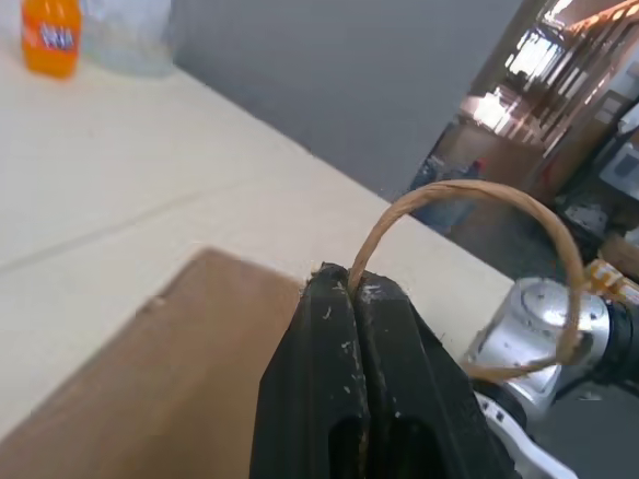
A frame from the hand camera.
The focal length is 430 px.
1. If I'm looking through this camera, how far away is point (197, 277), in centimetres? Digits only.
34.6
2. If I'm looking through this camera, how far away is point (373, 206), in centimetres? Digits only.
61.2
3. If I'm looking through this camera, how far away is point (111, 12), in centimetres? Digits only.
67.5
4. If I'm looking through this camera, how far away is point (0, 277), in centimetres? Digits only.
27.3
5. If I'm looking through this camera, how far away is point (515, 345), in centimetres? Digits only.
29.3
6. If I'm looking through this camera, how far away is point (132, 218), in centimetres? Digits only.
37.4
